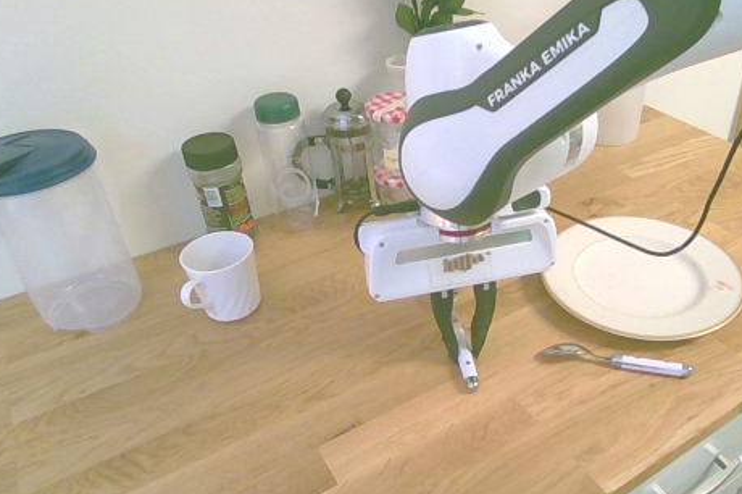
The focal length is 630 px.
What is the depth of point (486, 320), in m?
0.688
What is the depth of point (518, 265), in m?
0.658
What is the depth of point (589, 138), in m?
0.516
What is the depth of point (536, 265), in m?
0.664
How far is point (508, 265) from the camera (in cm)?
65.5
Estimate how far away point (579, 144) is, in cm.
50.7
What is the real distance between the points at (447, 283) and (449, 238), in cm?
5.5
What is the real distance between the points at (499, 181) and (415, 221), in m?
0.198
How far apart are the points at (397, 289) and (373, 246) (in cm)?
5.5
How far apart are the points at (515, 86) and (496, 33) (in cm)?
16.5
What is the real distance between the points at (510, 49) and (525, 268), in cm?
23.0
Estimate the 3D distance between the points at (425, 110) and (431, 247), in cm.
20.1
